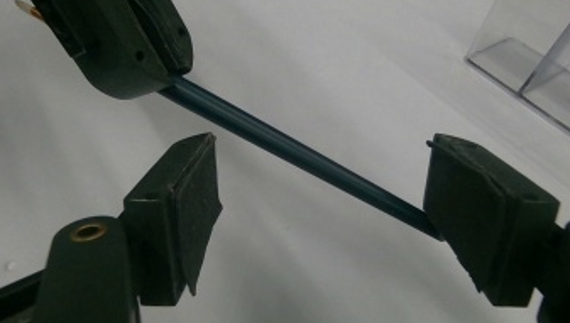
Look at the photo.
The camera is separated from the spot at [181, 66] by 4.2 in.
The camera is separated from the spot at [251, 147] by 7.0 in.
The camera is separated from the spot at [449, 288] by 5.7 in.
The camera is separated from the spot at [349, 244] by 6.0 in.
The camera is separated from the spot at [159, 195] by 2.7 in.
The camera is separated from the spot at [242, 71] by 8.3 in.
